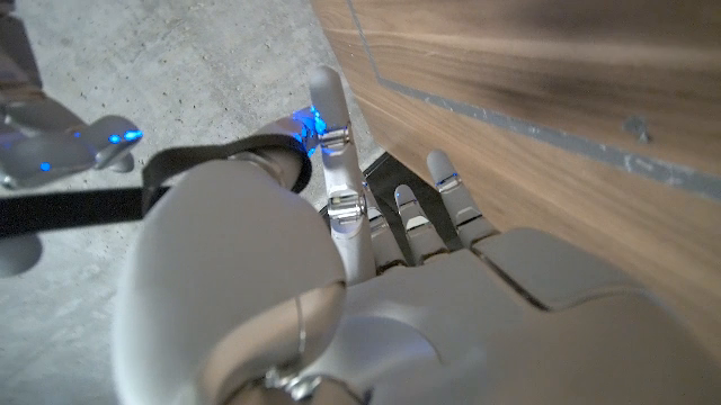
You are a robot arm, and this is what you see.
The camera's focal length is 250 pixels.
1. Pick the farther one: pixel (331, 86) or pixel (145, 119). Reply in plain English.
Ranking pixel (331, 86) and pixel (145, 119) by depth, the farther comes out as pixel (145, 119).
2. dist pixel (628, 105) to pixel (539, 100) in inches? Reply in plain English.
Pixel (539, 100) lies at a distance from pixel (628, 105) of about 2.6 inches.
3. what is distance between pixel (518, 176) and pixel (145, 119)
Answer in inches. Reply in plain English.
The real-world distance between pixel (518, 176) and pixel (145, 119) is approximately 29.3 inches.
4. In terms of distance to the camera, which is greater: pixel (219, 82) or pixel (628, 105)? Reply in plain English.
Depth comparison of pixel (219, 82) and pixel (628, 105): the farther is pixel (219, 82).
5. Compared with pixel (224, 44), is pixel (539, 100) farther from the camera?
no
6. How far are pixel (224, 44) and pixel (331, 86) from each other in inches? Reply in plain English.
A straight line from pixel (224, 44) to pixel (331, 86) would be 23.7 inches long.
